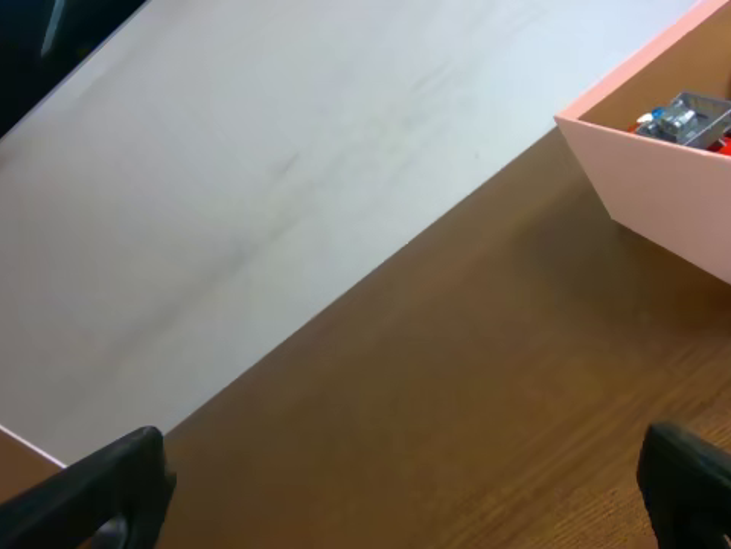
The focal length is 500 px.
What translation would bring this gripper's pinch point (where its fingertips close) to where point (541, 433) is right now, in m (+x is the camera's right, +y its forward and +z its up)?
(0.099, 0.195, -0.062)

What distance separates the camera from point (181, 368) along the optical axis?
27.43 inches

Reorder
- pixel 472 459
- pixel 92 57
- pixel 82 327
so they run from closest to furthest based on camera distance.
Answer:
pixel 472 459 < pixel 92 57 < pixel 82 327

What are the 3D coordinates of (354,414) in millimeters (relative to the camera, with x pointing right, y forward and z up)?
(-9, 443, -124)

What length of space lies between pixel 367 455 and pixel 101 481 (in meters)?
0.332

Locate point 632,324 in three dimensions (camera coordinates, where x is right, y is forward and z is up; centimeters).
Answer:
(17.0, 30.0, -3.2)

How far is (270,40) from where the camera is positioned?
549 mm

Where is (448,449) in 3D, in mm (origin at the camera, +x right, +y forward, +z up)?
(57, 333, -119)

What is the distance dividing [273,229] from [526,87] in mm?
357

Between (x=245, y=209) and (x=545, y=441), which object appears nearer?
(x=545, y=441)

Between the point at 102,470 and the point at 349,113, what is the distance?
0.551 meters

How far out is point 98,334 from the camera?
2.189 ft

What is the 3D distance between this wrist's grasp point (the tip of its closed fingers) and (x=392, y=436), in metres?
0.303

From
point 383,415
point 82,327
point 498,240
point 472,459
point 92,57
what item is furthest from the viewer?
point 82,327

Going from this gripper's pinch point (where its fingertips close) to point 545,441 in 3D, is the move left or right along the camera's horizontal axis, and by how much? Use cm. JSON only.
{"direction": "right", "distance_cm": 9.9}

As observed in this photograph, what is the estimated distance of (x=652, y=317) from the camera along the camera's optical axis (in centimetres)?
29.3

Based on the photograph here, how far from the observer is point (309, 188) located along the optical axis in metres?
0.615

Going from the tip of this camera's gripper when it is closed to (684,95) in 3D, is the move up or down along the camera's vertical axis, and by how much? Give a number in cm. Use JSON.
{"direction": "up", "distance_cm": 14.5}

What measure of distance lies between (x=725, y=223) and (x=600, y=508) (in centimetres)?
15.4

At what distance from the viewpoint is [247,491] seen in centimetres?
47.2

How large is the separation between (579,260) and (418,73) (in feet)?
1.026

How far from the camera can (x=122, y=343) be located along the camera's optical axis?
675 mm

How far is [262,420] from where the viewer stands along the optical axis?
1.832ft

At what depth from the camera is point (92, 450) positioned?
2.411 ft

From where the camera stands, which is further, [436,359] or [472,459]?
[436,359]

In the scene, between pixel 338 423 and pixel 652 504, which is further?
pixel 338 423

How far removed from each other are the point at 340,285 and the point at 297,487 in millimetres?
298
